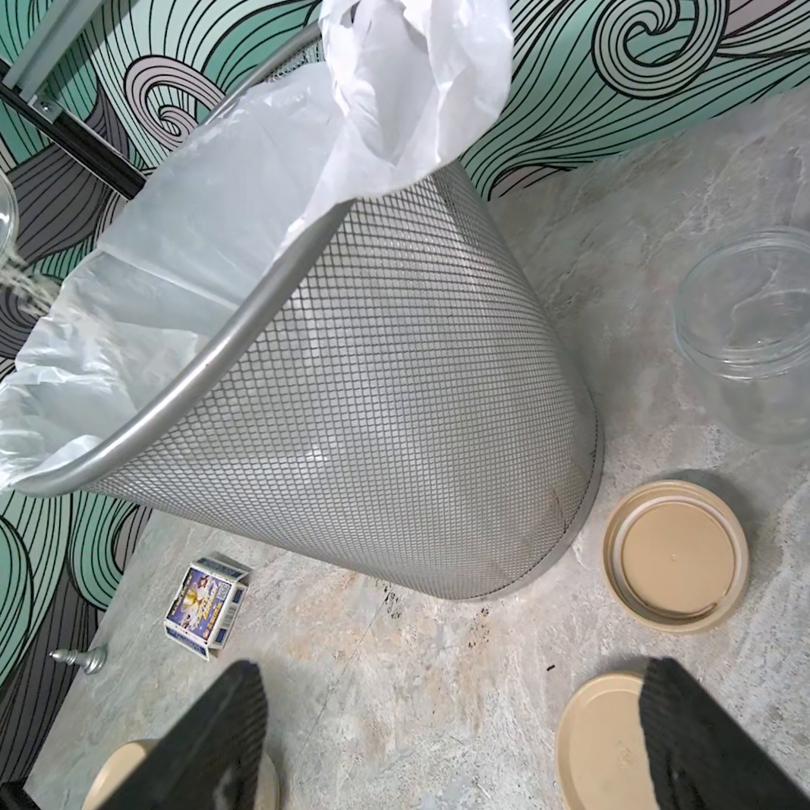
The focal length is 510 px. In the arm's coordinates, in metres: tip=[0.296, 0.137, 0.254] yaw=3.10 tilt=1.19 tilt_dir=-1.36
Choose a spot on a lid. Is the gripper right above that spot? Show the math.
Lid: at (676, 555)
Where the gripper would land: (704, 774)
Gap right in the picture ~ 0.015 m (measured parallel to the ground, though from here the point appears left of the landing spot)
Gap up in the picture ~ 0.103 m
Picture right, in the arm's axes = (cos(yaw), sin(yaw)) = (cos(3.10), sin(3.10)) = (-0.999, 0.042)
Picture up, in the arm's axes = (-sin(yaw), cos(yaw)) = (-0.042, -0.999)
Move = gap right * picture right + gap up * picture up = 0.015 * (-0.999, 0.042) + 0.103 * (-0.042, -0.999) = (-0.019, -0.102) m
Target = tip + move = (0.296, 0.137) + (-0.019, -0.102) = (0.277, 0.035) m
Length of the move = sqrt((-0.019)**2 + (-0.102)**2) = 0.104 m
Lined up (within 0.02 m)? 0.104 >= 0.02, so no
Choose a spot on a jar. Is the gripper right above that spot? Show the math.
Jar: at (757, 387)
Where the gripper would land: (704, 774)
Gap right in the picture ~ 0.082 m
Gap up in the picture ~ 0.149 m
Picture right, in the arm's axes = (cos(yaw), sin(yaw)) = (cos(3.10), sin(3.10)) = (-0.999, 0.042)
Picture up, in the arm's axes = (-sin(yaw), cos(yaw)) = (-0.042, -0.999)
Move = gap right * picture right + gap up * picture up = 0.082 * (-0.999, 0.042) + 0.149 * (-0.042, -0.999) = (-0.088, -0.145) m
Target = tip + move = (0.296, 0.137) + (-0.088, -0.145) = (0.208, -0.008) m
Length of the move = sqrt((-0.088)**2 + (-0.145)**2) = 0.170 m
Lined up (within 0.02 m)? 0.170 >= 0.02, so no
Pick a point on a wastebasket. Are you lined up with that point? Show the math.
Wastebasket: at (373, 428)
Where the gripper would land: (704, 774)
Gap right in the picture ~ -0.063 m
Gap up in the picture ~ 0.101 m
Picture right, in the arm's axes = (cos(yaw), sin(yaw)) = (cos(3.10), sin(3.10)) = (-0.999, 0.042)
Picture up, in the arm's axes = (-sin(yaw), cos(yaw)) = (-0.042, -0.999)
Move = gap right * picture right + gap up * picture up = -0.063 * (-0.999, 0.042) + 0.101 * (-0.042, -0.999) = (0.059, -0.104) m
Target = tip + move = (0.296, 0.137) + (0.059, -0.104) = (0.355, 0.033) m
Length of the move = sqrt(0.059**2 + (-0.104)**2) = 0.120 m
Lined up (within 0.02 m)? 0.120 >= 0.02, so no
